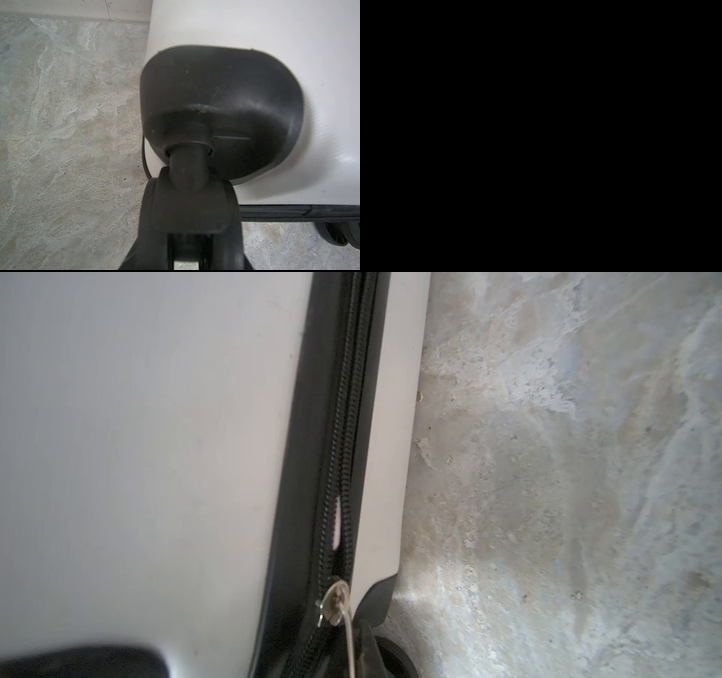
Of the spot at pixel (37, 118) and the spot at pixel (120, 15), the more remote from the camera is the spot at pixel (120, 15).
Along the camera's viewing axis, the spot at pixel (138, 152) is 259mm out.
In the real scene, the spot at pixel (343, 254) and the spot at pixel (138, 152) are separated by 379mm, point to point.
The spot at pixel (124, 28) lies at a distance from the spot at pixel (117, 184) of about 351mm.
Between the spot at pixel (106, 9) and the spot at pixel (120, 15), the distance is 39mm.
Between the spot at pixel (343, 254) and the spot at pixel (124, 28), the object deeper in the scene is the spot at pixel (124, 28).
